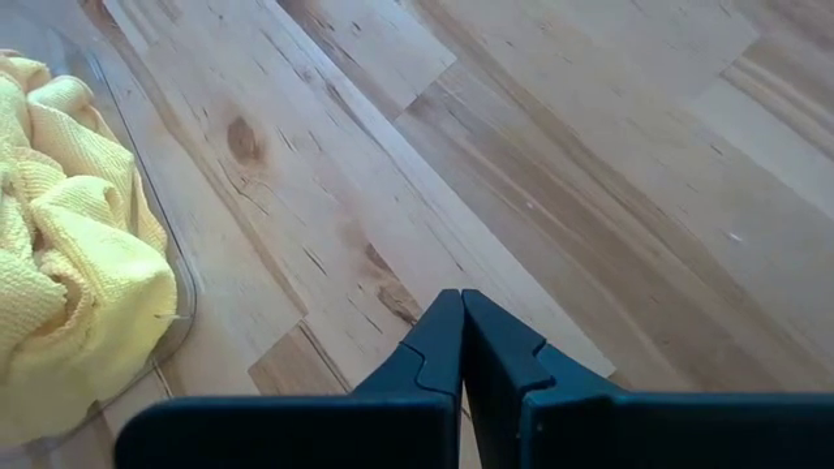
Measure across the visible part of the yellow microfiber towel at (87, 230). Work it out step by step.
Physical span ≈ 18.9 cm
Opposite edges: (87, 87), (87, 409)
Span in pixels = 409 - 87 = 322 px
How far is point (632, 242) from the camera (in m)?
0.16
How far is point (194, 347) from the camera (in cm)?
21.9
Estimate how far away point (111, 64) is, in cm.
27.9
